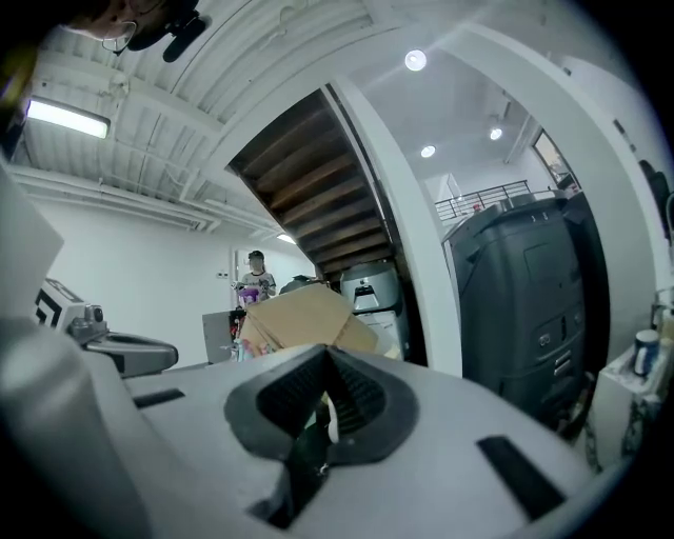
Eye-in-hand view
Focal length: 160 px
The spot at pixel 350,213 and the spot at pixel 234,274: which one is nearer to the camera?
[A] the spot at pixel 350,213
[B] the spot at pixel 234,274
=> A
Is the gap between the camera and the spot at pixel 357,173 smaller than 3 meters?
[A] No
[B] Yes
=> B
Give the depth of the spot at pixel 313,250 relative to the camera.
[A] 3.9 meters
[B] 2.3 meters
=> B
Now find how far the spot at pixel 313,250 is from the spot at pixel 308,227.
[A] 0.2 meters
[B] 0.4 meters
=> B
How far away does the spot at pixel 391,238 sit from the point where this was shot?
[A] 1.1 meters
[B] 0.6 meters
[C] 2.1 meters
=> C
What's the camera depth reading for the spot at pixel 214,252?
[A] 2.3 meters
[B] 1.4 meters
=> A
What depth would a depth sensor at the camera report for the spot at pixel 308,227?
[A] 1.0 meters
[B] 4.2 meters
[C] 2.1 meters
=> C
